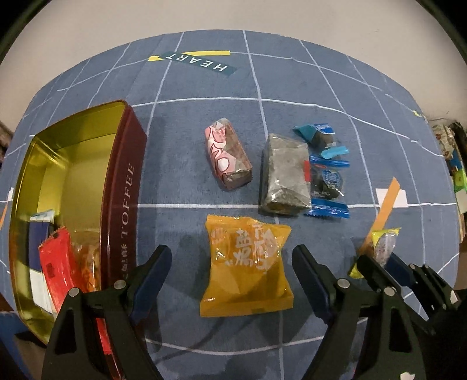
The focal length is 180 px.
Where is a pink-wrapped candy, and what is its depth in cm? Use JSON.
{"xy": [229, 160], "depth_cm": 12.6}
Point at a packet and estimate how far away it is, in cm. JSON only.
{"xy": [248, 283], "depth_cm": 10.9}
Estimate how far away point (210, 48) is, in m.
0.222
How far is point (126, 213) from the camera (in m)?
0.122
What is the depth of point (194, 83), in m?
0.191
